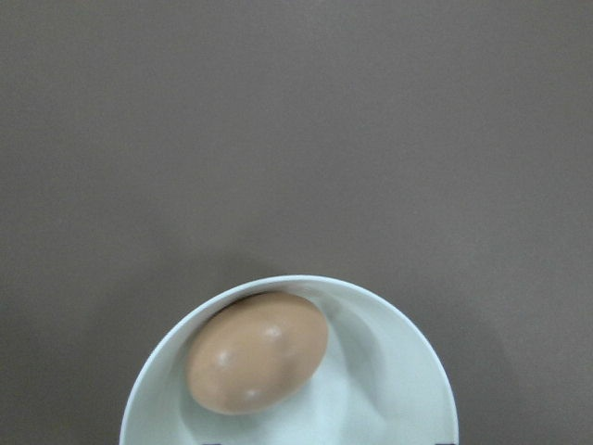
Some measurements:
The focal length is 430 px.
the egg span: 56mm
the bowl distance from lens: 180mm
the egg measured width: 39mm
